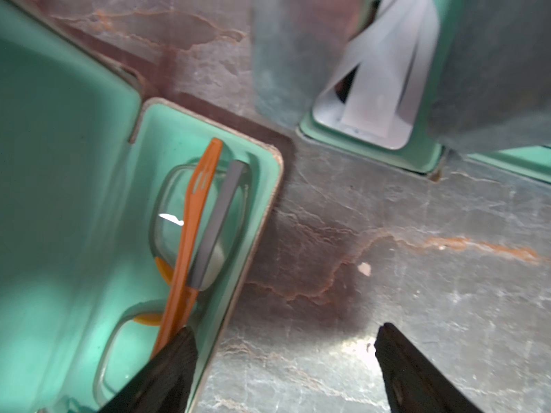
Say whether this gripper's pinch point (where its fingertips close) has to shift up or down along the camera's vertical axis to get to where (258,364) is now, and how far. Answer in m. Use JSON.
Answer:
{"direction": "down", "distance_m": 0.026}

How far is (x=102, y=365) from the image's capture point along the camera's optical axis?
12.3 centimetres

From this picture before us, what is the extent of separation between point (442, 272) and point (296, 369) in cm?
8.6

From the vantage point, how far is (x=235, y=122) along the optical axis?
0.115 metres

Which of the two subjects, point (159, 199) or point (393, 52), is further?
point (159, 199)

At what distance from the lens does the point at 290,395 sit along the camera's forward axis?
12.0cm

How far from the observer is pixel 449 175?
10.6 centimetres

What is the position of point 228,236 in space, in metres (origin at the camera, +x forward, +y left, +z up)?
(0.113, 0.022, -0.013)

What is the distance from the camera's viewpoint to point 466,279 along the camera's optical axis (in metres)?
0.108

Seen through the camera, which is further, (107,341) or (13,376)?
(107,341)

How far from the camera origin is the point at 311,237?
0.114 metres

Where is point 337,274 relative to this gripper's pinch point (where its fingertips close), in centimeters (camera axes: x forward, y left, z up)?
(1.9, -2.6, 1.8)

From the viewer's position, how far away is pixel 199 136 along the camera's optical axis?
0.106 meters

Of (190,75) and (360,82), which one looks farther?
(190,75)

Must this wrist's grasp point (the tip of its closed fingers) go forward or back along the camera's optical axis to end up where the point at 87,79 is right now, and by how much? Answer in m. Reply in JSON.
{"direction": "back", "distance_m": 0.017}

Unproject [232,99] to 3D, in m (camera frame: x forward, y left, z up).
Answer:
(0.115, 0.020, 0.049)

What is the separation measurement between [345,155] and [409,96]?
0.116ft

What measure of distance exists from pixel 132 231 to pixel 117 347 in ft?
0.191

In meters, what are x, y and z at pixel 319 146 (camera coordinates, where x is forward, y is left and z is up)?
(0.111, -0.022, 0.027)

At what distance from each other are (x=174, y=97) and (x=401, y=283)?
142mm

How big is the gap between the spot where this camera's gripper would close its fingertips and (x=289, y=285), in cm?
2.5

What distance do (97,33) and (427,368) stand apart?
0.192 m

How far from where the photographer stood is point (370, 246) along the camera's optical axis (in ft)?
0.366

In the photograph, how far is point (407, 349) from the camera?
7.5 centimetres
